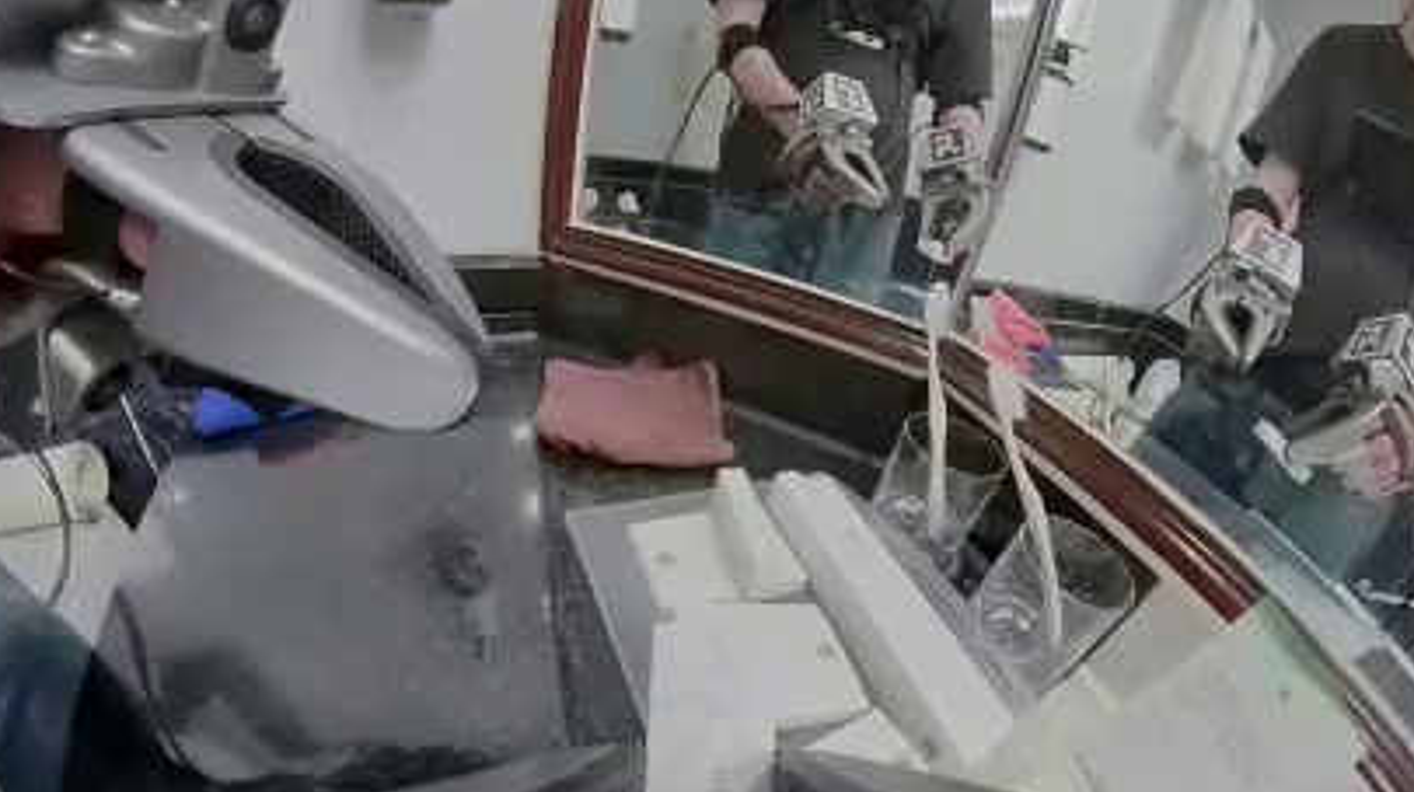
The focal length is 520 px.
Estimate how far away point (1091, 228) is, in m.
0.848
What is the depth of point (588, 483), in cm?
38.6
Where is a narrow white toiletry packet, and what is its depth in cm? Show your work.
Location: (762, 563)
Edges: (719, 475), (778, 594)
Size in the image = sqrt((778 - 719)**2 + (594 - 475)**2) = 133 px
True size ~ 7.4 cm
Distance from the camera = focal length * true size / size in the image = 520 * 7.4 / 133 = 28.9 cm
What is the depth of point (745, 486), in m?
0.295
